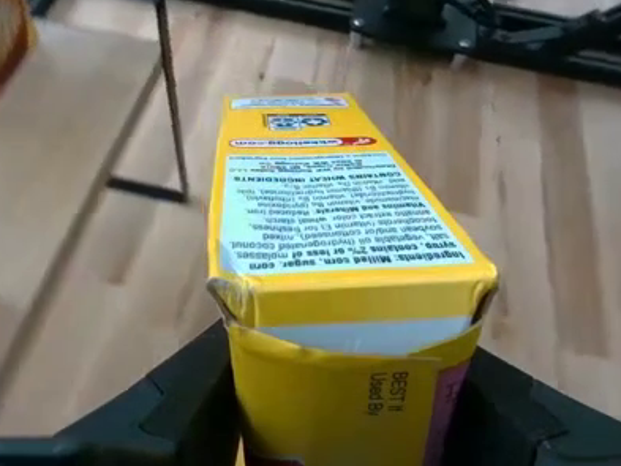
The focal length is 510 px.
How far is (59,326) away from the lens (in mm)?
340

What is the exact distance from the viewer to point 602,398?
0.361m

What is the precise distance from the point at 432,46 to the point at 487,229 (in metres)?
0.206

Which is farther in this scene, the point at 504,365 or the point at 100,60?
the point at 100,60

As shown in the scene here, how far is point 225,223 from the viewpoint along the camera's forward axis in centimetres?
8.0

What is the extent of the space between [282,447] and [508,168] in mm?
441

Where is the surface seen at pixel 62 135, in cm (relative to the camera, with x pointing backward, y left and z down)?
(-24.3, 12.1, -4.8)

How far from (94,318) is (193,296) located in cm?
7.0

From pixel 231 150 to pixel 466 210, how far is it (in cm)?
35.6

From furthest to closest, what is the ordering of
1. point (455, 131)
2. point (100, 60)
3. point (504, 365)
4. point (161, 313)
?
point (455, 131), point (161, 313), point (100, 60), point (504, 365)

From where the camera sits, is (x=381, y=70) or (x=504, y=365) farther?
(x=381, y=70)

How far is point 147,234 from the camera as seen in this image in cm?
38.7

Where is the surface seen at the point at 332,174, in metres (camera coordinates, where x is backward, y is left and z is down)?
(-0.100, -0.004, -0.011)

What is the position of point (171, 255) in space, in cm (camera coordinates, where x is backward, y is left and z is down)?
(-38.0, 10.5, 1.7)

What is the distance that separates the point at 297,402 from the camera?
6.9 centimetres

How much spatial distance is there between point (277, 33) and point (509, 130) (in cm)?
24.9

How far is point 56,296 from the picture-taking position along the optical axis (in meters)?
0.352

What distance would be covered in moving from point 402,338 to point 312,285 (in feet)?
0.046

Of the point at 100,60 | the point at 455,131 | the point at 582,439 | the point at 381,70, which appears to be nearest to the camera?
the point at 582,439

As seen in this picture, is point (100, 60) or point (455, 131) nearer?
point (100, 60)

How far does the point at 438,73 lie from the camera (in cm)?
52.5

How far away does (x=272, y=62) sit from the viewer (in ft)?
1.662

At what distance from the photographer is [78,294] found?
354 mm
